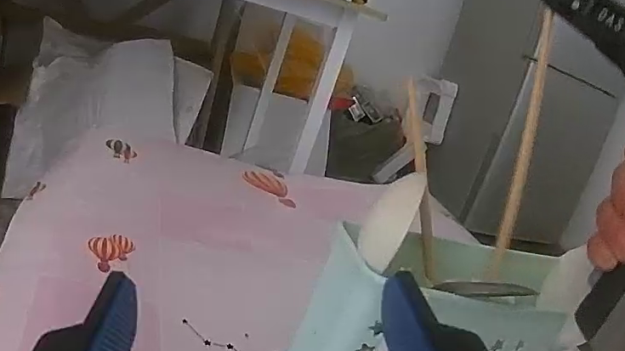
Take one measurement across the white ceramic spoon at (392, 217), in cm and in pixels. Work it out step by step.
True size ≈ 4.7 cm
Endpoints: (363, 259), (422, 176)
Apparent size = √((422 − 363)² + (259 − 176)²) = 102 px
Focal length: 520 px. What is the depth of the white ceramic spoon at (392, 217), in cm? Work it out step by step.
Distance from the camera = focal length × true size / apparent size = 520 × 4.7 / 102 = 24.0 cm
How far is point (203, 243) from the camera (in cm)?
47.2
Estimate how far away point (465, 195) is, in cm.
187.5
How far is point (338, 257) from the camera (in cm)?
25.6
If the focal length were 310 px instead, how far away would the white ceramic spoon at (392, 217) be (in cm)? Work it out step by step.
Distance from the camera = focal length × true size / apparent size = 310 × 4.7 / 102 = 14.3 cm
